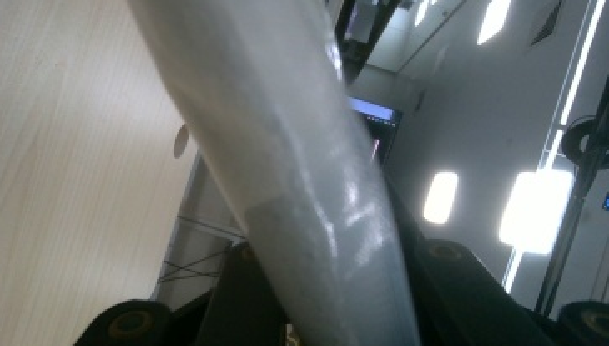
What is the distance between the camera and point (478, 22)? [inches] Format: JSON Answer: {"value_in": 130.7}
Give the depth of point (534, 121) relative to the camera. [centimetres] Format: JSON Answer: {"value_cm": 256.4}
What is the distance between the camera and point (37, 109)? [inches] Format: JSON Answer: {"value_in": 8.7}
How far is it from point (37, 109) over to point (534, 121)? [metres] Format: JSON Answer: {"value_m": 2.959}
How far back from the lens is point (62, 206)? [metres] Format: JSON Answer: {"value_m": 0.274}
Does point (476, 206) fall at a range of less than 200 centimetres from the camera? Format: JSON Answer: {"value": false}
